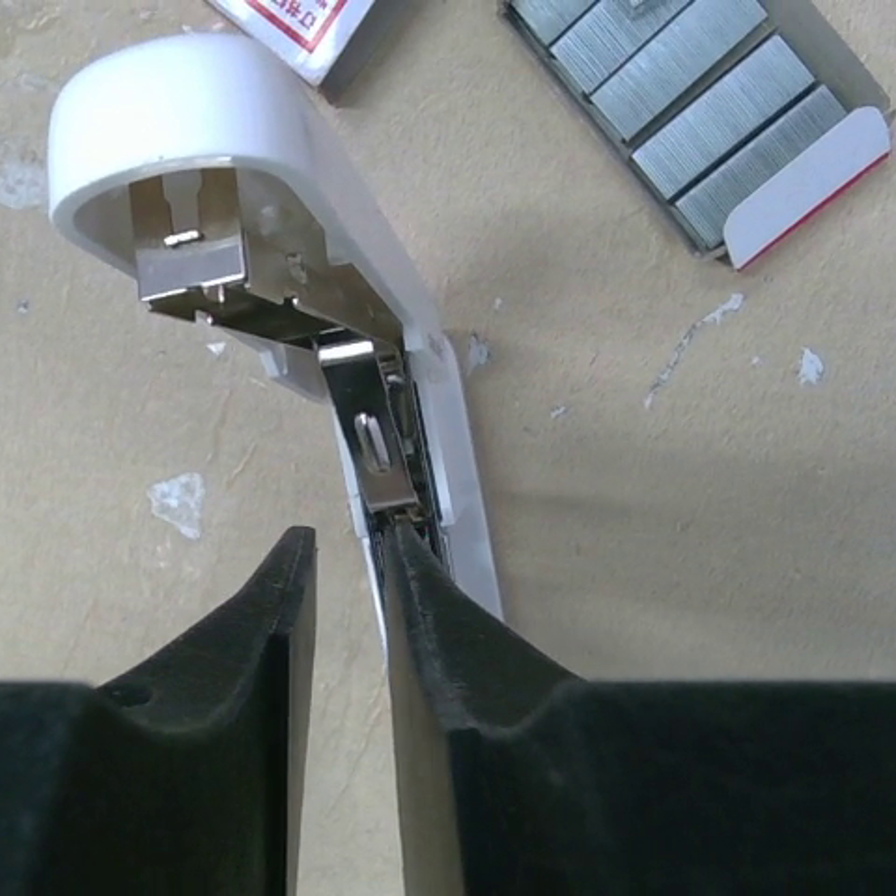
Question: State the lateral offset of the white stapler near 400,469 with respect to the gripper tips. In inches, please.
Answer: right by 0.4

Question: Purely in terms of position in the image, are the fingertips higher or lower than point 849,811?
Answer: higher

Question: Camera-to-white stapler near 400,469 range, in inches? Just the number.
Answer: 6.2

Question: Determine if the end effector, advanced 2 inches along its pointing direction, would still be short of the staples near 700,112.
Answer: yes

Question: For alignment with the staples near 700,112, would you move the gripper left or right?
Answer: right

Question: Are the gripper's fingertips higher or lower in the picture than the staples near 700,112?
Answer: lower

